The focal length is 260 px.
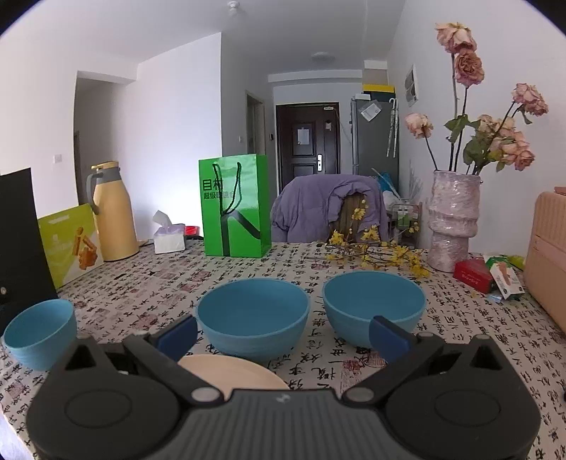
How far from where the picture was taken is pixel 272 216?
140.6 centimetres

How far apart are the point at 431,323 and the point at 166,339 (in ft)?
1.392

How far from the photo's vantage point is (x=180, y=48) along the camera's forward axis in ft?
7.986

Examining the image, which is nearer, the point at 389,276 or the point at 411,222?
the point at 389,276

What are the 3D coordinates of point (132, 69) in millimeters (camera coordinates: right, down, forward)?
(-2166, -2675, 2585)

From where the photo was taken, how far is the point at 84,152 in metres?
3.253

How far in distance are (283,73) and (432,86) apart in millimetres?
3583

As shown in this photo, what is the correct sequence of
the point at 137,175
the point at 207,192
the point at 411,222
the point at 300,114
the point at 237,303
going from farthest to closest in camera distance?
the point at 300,114 > the point at 137,175 > the point at 411,222 > the point at 207,192 > the point at 237,303

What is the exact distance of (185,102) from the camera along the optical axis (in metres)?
2.692

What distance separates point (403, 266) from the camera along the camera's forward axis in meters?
0.617

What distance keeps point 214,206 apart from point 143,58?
12.067ft

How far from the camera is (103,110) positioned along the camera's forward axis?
2940mm

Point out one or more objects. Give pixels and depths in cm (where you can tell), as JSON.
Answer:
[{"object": "beige plate", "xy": [234, 372], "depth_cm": 27.8}, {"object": "pink case", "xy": [548, 258]}, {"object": "small blue bowl", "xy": [39, 331]}, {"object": "larger blue bowl", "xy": [253, 315], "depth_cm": 40.4}]

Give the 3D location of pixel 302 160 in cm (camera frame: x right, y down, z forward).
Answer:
(36.3, -185.3, 488.7)

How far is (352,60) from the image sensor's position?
3.250 meters

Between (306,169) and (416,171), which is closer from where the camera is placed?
(416,171)

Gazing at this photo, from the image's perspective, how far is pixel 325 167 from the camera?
483.9cm

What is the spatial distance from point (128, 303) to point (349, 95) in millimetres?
5106
